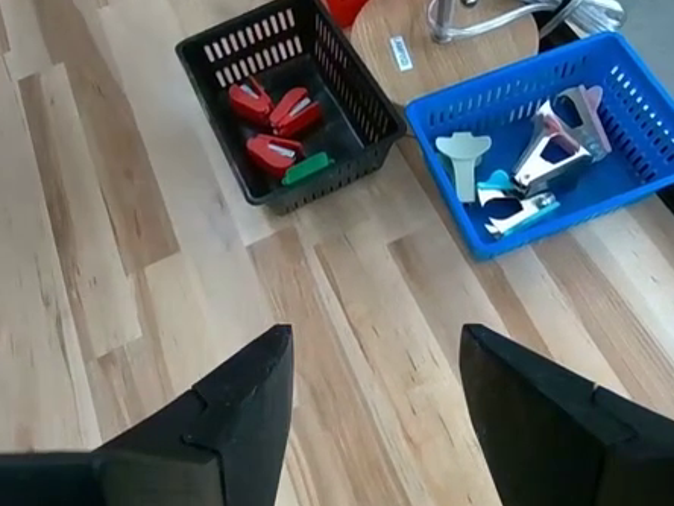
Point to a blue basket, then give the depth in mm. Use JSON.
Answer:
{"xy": [556, 137], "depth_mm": 339}

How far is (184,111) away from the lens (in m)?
0.409

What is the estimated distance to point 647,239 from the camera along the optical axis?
1.072 feet

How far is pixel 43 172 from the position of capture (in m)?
0.400

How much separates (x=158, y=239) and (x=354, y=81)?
0.184 m

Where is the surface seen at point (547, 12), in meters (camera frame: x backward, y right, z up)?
(-0.370, 0.158, 0.181)

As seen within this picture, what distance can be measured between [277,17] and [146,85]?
0.440 feet

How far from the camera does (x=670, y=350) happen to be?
0.980 ft

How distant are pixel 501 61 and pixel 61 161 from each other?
354 millimetres

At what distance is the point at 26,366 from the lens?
1.110 feet

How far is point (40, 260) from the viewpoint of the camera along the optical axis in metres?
0.369

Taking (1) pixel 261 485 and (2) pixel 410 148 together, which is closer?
(1) pixel 261 485

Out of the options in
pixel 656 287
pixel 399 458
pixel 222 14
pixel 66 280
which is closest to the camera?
pixel 399 458

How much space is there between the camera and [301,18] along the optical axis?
38.0cm

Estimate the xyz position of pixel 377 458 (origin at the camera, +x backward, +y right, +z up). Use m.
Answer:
(-0.294, 0.024, -0.124)

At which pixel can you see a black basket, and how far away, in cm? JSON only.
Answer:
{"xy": [275, 107], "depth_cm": 38.7}

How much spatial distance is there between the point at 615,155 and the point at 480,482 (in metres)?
0.239

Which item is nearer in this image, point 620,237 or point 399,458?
point 399,458

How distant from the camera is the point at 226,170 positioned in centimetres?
38.3
